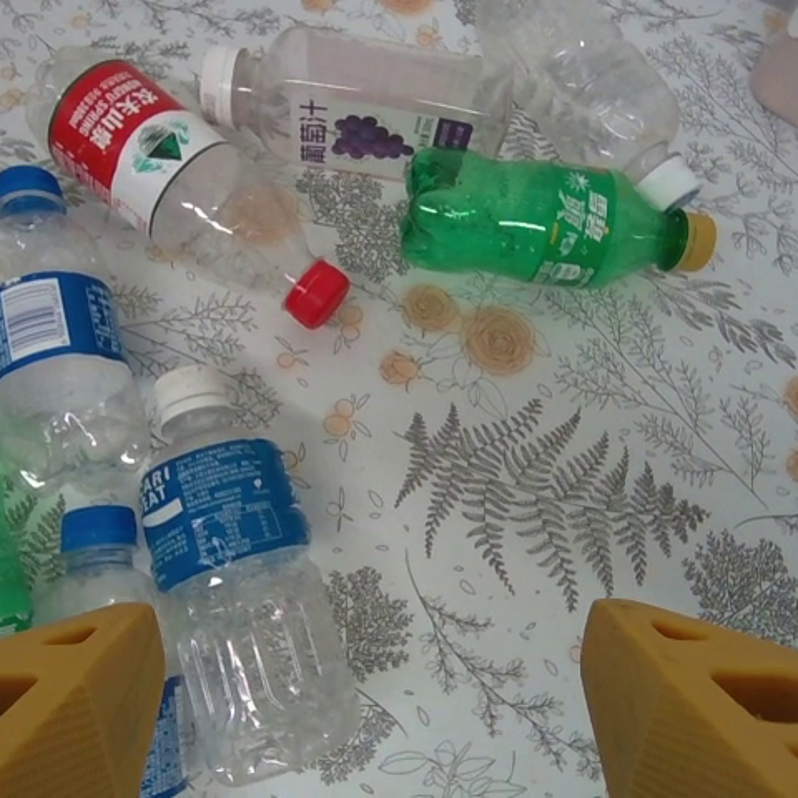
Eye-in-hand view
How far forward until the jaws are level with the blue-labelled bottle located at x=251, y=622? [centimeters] Around 11.6 cm.
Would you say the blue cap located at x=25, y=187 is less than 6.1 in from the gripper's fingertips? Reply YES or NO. NO.
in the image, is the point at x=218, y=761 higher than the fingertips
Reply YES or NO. NO.
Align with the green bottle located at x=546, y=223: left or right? Right.
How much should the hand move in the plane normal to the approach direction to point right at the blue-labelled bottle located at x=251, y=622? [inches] 1.8 in to the left, then 4.5 in down.
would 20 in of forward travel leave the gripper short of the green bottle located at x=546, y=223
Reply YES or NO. NO.
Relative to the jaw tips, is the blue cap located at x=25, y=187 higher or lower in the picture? Higher.
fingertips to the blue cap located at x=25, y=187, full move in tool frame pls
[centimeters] 16.3 cm to the left, then 2.6 cm up, then 25.0 cm forward.
